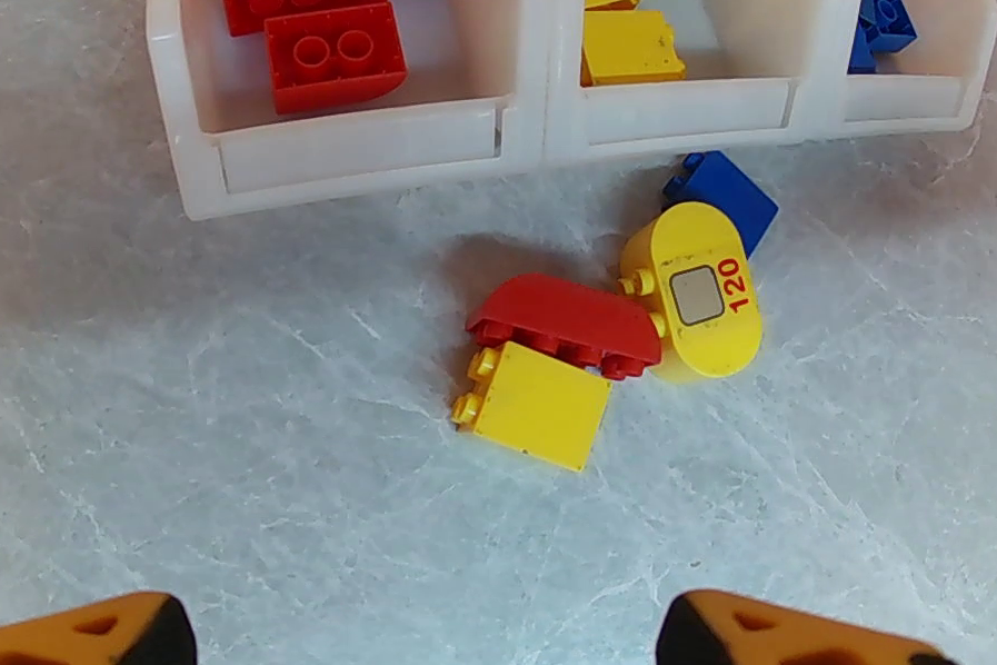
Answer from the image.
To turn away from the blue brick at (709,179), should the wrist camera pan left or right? left
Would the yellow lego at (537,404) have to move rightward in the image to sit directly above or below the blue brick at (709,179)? yes
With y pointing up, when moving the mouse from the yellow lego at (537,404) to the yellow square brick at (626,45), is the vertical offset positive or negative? positive
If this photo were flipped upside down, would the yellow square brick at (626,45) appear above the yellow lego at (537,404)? no
